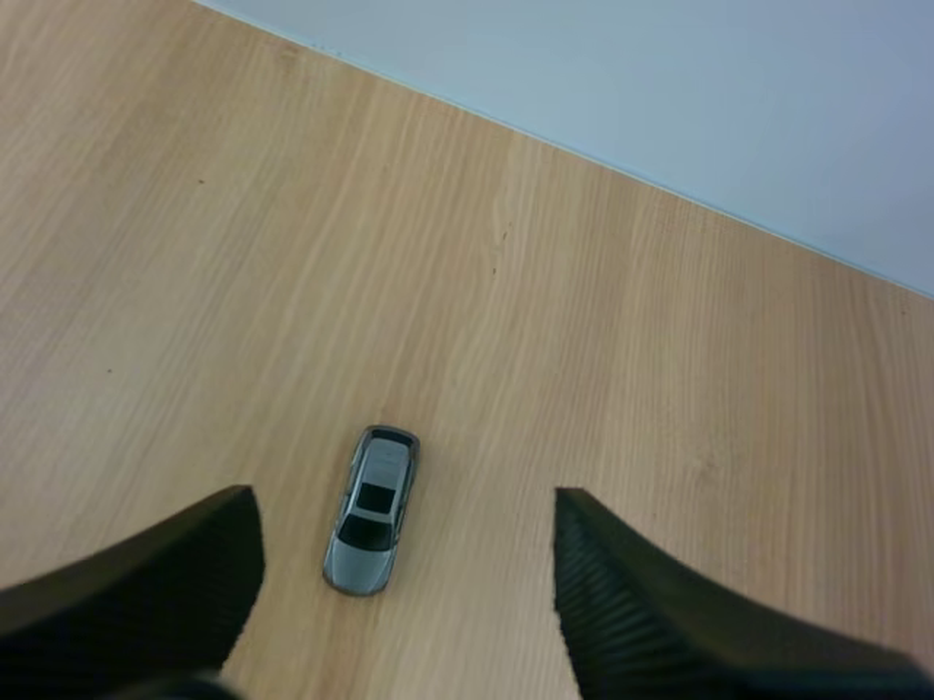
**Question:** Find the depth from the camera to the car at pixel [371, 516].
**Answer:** 21.8 centimetres.

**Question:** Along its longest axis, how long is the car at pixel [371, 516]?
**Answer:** 6.6 centimetres.

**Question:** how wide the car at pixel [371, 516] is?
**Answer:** 2.5 centimetres.

